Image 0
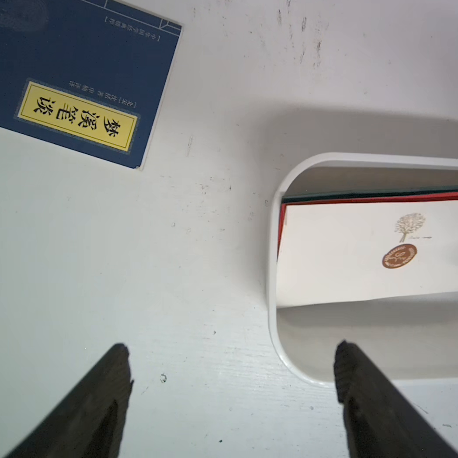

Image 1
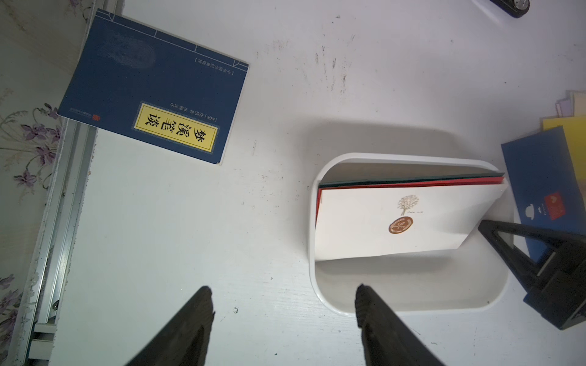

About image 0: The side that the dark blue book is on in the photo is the left.
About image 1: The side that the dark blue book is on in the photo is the left.
